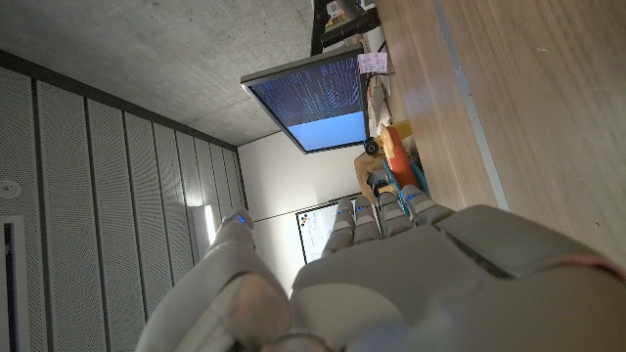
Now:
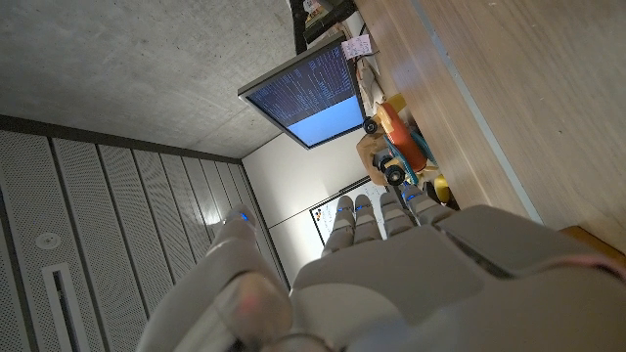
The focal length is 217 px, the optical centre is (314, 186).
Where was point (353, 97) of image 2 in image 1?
[360, 112]
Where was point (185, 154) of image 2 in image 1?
[179, 129]
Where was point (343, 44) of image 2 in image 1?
[359, 57]
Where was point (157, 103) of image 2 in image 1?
[159, 70]
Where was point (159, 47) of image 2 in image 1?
[171, 14]
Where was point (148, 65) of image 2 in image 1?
[155, 29]
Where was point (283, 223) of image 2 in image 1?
[267, 220]
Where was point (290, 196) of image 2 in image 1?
[279, 194]
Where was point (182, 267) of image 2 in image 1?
[152, 245]
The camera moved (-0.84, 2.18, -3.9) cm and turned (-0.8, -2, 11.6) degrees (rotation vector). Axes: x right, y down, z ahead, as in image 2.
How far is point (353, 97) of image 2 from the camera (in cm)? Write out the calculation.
In image 1: (360, 112)
Lens distortion: small, but non-square pixels can throw off triangulation
Depth ≈ 89.8 cm
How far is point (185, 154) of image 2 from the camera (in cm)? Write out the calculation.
In image 1: (179, 129)
Lens distortion: small
With the camera's turn undone = (179, 129) rotated by (0.8, 2, -11.6) degrees = (180, 154)
Shift in x = 180 − 185 = -5 px, too small to triangulate
Depth ≈ 195.0 cm
